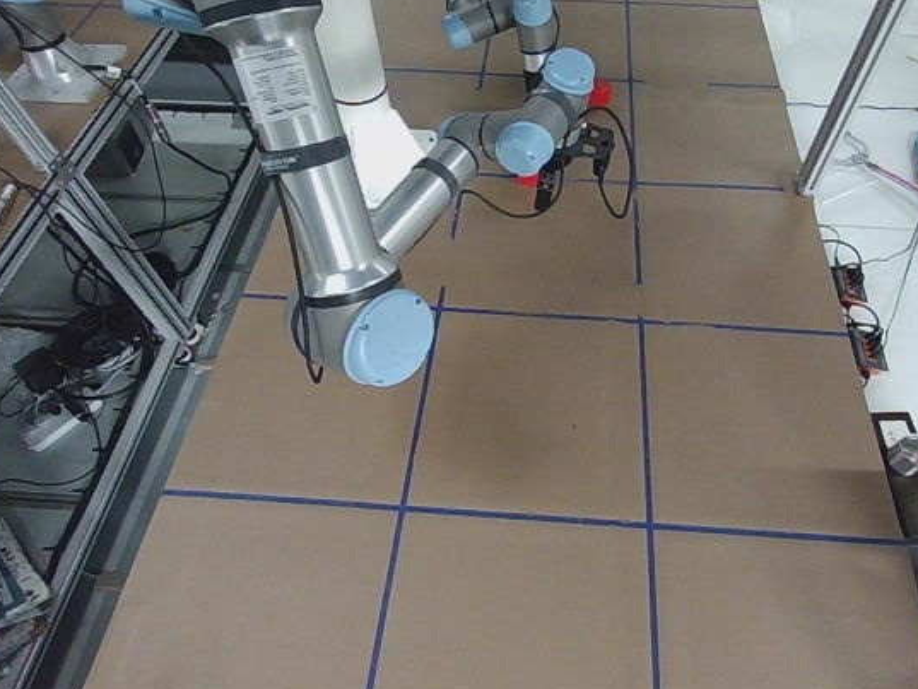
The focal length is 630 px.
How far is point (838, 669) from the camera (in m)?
0.891
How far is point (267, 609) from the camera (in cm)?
93.7
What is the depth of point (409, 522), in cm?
101.3
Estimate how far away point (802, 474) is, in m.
1.059
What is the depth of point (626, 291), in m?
1.284
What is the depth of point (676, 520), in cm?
101.2
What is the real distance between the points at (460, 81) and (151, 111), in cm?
93.4
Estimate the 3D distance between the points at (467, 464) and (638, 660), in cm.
39.4
